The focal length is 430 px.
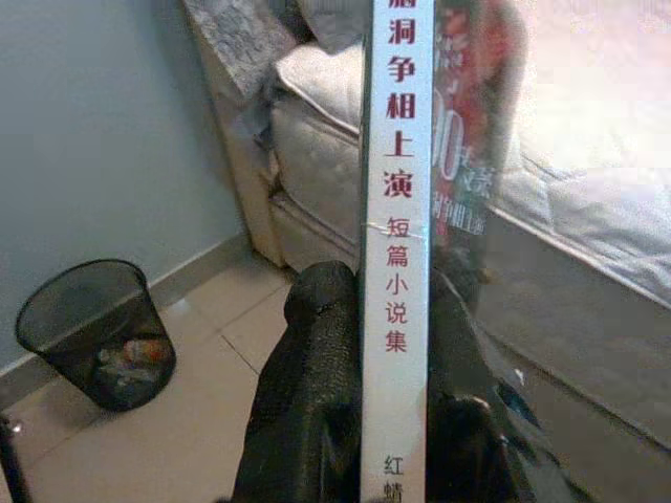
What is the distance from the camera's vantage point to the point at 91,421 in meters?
0.944

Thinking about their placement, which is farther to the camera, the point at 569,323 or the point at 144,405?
the point at 144,405

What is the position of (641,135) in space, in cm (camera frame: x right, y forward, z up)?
(37.3, 53.5, 14.5)

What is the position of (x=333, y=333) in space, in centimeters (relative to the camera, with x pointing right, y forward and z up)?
(-0.2, 6.7, -1.3)

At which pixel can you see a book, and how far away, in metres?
(395,209), 0.066 metres

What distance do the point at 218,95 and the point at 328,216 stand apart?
1.097 feet

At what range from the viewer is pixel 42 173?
0.828 m

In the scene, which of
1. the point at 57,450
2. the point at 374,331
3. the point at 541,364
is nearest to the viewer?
the point at 374,331

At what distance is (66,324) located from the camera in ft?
3.181

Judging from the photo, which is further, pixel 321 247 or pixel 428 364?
pixel 321 247

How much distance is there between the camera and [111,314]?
1028 millimetres

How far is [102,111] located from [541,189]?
826 millimetres

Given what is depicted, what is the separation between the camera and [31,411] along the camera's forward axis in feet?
3.208

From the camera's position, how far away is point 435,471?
0.199 ft

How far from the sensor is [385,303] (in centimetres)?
6.4

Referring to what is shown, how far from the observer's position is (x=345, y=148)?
751 millimetres

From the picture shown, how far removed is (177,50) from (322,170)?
1.340ft

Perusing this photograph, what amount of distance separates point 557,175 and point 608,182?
0.187 feet
